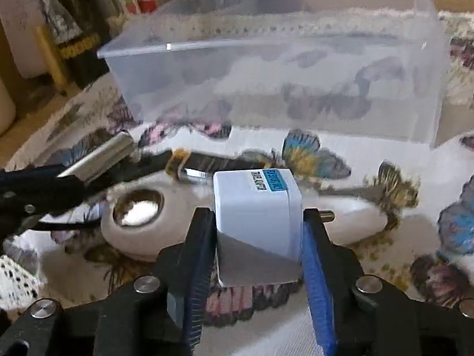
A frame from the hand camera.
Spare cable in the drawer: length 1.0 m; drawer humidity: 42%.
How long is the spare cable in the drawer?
1.0 m

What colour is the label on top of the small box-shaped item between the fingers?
Blue

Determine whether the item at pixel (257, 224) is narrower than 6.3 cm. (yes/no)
Yes

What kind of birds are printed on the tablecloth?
They're butterflies, not birds.

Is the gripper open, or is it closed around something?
The gripper is closed around a small white block-like object.

